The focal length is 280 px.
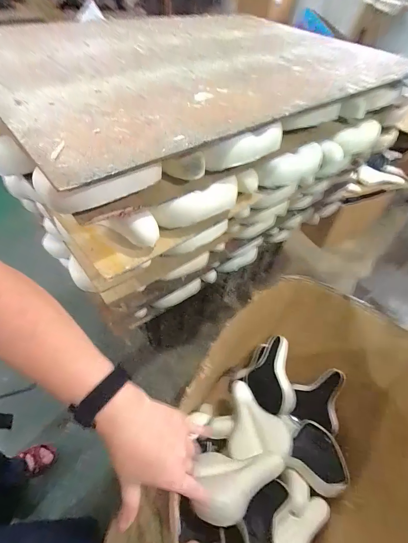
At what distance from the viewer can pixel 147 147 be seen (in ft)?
1.292

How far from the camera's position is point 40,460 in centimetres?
94.2

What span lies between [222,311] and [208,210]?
0.892 m

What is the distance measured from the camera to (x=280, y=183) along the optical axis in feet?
2.038

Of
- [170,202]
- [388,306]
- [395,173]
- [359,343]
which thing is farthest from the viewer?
[395,173]

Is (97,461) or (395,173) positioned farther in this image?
(395,173)

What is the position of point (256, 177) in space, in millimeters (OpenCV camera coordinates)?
(114, -202, 596)

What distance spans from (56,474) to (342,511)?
2.866 ft

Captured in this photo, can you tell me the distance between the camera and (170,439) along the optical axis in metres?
0.315

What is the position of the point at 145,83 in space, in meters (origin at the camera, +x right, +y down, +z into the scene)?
(-0.116, -0.376, 0.551)

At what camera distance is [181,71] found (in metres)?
0.614

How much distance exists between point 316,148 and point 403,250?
72.6 centimetres

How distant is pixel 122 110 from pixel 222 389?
38.34 inches

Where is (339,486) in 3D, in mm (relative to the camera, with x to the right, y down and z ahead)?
(369, 584, 750)

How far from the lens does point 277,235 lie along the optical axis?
1022mm

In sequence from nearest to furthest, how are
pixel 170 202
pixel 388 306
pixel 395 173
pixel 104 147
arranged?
pixel 104 147 < pixel 170 202 < pixel 388 306 < pixel 395 173

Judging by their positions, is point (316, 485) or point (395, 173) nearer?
point (316, 485)

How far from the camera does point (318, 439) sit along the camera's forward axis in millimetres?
884

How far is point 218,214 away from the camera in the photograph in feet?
1.784

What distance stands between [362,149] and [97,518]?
1.308 metres

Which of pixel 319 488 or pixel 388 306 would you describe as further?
pixel 388 306

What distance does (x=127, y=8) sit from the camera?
5.987 feet

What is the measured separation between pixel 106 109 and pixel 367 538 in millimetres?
1030
